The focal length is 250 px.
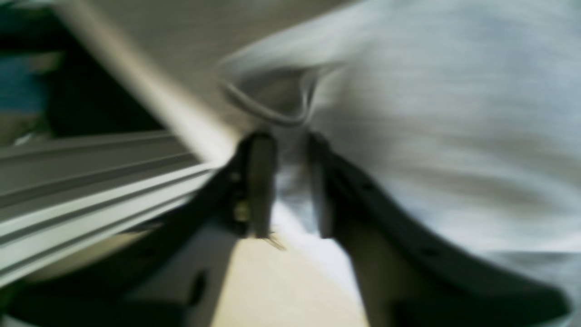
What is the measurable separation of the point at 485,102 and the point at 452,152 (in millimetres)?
23

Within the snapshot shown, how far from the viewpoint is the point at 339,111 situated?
114 millimetres

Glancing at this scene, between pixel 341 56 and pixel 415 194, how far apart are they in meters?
0.070

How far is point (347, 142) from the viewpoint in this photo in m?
0.117

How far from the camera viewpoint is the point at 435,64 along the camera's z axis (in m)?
0.100

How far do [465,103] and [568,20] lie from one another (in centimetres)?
4.3

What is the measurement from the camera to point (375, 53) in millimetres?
105

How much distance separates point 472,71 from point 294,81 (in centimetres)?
7.2

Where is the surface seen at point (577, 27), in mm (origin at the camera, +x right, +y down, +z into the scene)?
(102, -49, 86)

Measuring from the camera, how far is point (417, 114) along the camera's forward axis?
0.347 ft

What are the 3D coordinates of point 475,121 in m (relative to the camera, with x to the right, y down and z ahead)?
(0.074, -0.017, 0.100)

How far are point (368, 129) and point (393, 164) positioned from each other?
0.76 inches

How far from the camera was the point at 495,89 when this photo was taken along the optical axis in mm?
95

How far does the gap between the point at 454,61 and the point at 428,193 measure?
55 millimetres

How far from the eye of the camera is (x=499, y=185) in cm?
10.1

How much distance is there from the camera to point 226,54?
121 mm

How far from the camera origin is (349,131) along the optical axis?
0.378ft

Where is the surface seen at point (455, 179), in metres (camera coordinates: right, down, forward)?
(0.070, 0.006, 0.106)
